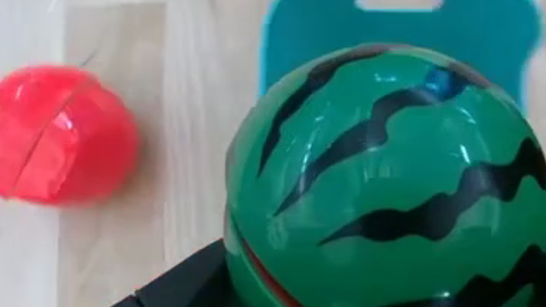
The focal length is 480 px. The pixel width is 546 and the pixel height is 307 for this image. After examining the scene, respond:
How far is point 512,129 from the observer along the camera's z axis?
0.244 ft

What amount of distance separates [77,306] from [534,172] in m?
0.202

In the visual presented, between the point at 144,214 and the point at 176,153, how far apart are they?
3.1 centimetres

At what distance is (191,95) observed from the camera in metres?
0.233

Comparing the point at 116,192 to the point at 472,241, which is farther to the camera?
the point at 116,192

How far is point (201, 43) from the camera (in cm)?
23.8

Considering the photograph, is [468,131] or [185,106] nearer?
[468,131]

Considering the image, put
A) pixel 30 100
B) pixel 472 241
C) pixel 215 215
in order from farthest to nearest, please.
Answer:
pixel 215 215 > pixel 30 100 > pixel 472 241

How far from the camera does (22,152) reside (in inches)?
7.11

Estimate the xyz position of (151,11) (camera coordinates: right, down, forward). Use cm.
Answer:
(-5.7, -6.8, 24.4)

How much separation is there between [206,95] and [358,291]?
0.175m

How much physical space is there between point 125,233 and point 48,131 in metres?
0.061

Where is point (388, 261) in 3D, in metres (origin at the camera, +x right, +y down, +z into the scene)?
(0.017, 0.016, 0.068)

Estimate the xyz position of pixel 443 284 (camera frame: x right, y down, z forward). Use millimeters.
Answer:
(25, 19, 67)

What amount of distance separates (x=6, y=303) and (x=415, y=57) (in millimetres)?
215

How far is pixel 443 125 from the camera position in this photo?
7.1cm

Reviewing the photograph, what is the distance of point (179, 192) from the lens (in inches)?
8.80

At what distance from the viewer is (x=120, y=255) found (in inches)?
8.67

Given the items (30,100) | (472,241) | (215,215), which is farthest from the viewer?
(215,215)

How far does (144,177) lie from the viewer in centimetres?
22.7

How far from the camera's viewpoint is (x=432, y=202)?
6.8 cm

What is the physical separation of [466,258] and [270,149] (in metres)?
0.035

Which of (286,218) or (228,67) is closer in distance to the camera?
(286,218)
